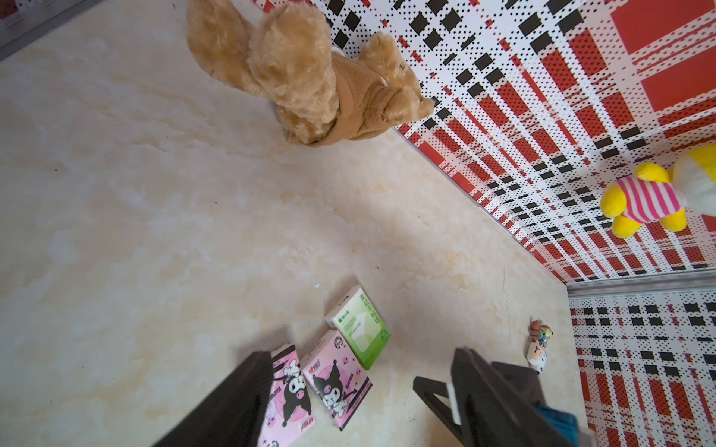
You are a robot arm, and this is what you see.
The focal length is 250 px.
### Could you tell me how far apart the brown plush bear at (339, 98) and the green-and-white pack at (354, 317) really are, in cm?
23.5

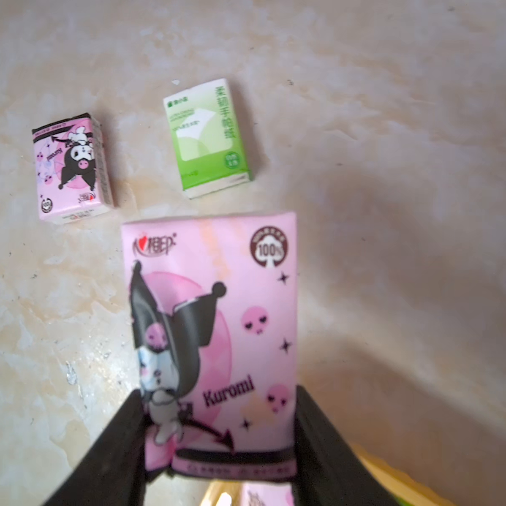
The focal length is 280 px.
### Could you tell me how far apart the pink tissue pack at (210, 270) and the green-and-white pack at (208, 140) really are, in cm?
15.6

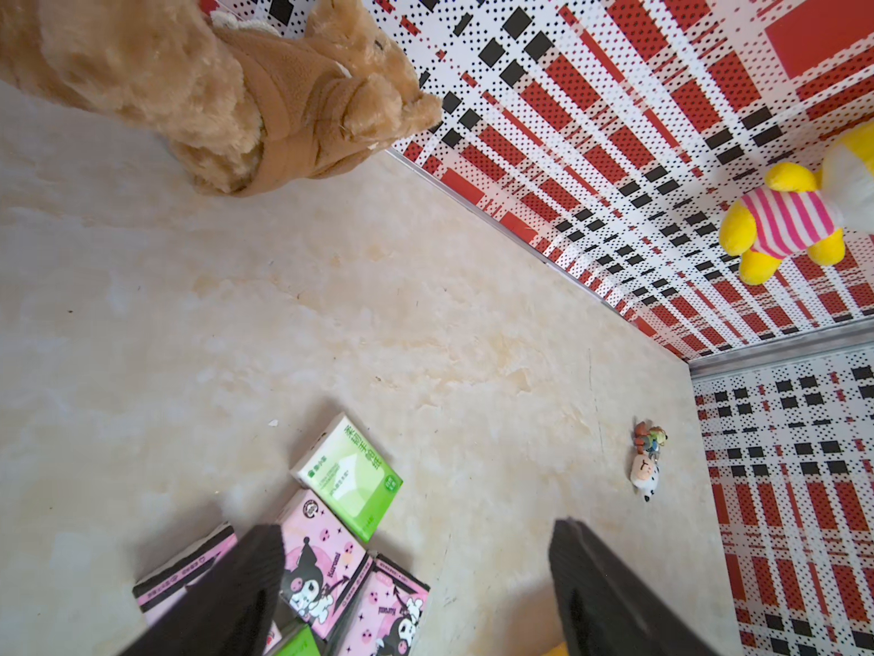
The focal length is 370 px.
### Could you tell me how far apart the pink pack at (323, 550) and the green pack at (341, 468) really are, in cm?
5.0

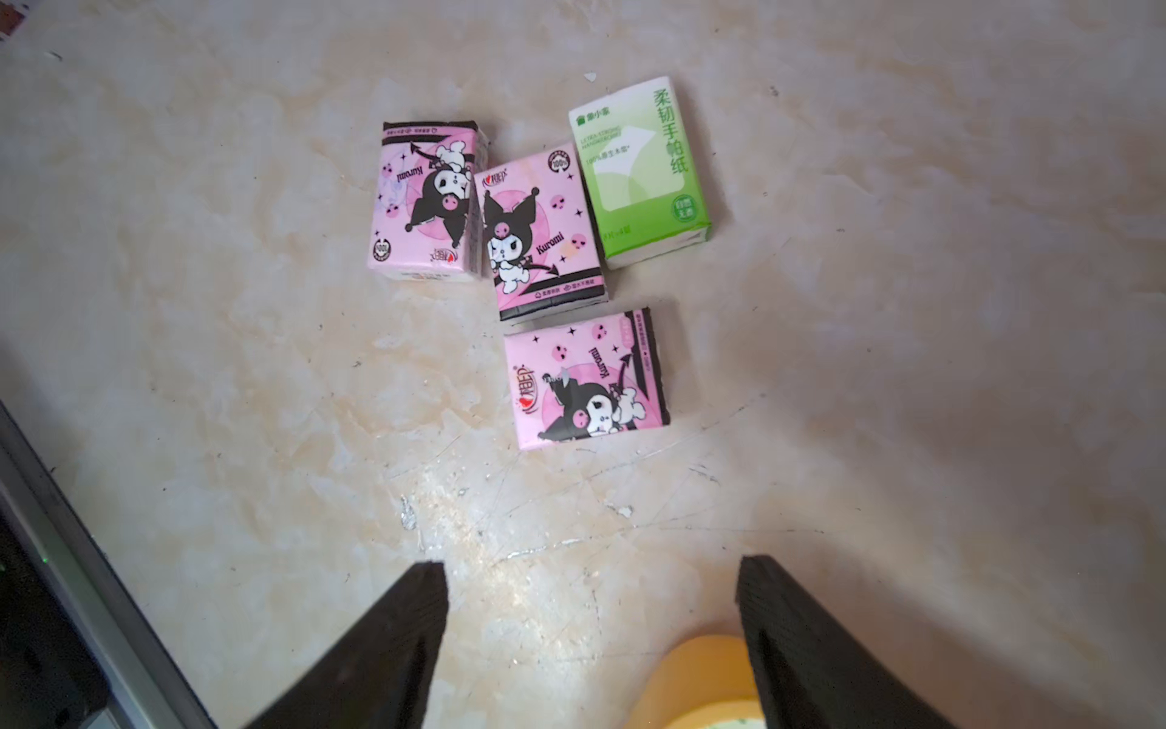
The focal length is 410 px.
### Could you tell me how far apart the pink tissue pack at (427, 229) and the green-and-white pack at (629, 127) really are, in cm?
11.3

